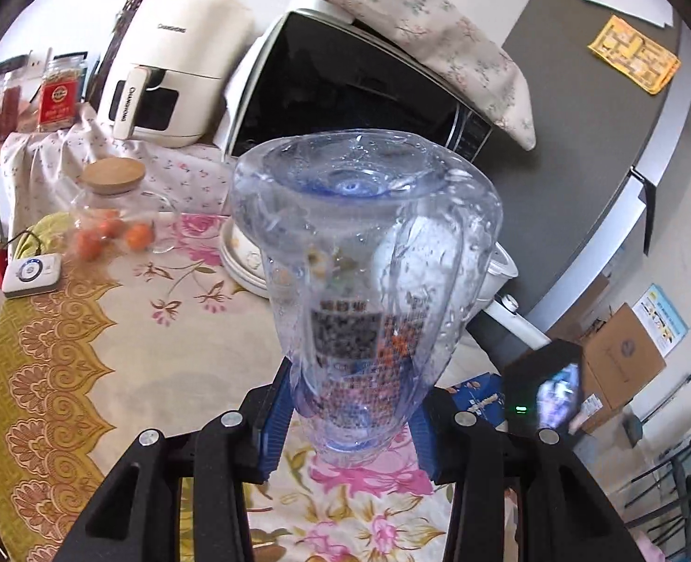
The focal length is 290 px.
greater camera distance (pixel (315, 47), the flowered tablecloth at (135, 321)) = pixel (315, 47)
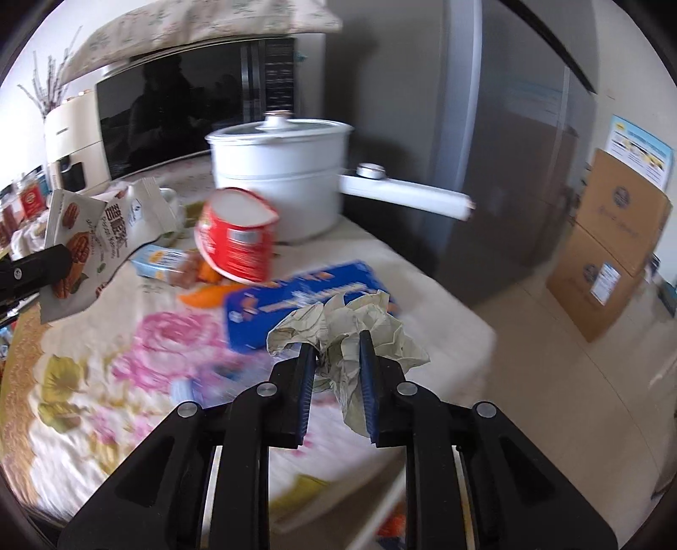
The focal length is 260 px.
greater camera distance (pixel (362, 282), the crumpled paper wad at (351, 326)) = pixel (362, 282)
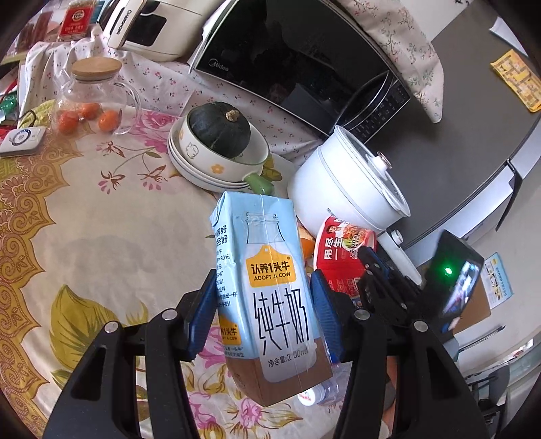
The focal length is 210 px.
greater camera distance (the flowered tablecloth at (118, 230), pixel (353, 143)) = pixel (353, 143)
